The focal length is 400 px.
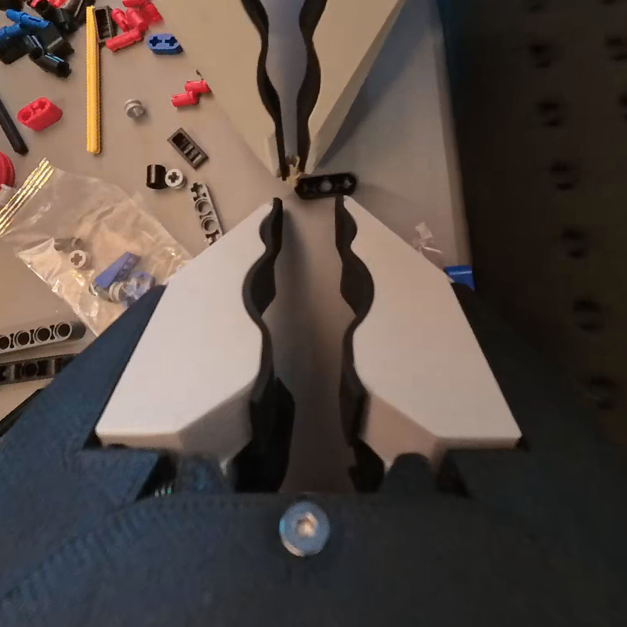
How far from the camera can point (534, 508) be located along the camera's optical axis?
60 millimetres

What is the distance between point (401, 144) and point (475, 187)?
0.033 meters

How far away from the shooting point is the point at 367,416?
0.074 m

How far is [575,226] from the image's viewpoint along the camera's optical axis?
0.397 ft

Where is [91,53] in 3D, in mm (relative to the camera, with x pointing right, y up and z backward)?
(-96, 114, -157)

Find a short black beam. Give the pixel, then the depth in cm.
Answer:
[325,184], 14.7 cm

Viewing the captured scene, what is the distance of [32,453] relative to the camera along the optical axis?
6.5cm

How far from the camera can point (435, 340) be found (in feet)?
0.269

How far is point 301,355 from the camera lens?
149mm

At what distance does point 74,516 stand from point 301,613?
1.28 inches

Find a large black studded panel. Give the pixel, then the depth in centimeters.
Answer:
[609,181], 12.0 centimeters

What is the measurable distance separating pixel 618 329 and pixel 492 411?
76 mm

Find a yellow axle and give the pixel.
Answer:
(93, 80)

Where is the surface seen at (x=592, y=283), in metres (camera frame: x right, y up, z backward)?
(0.082, 0.011, -0.120)

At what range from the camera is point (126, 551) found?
2.06 inches

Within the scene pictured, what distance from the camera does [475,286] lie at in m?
0.138
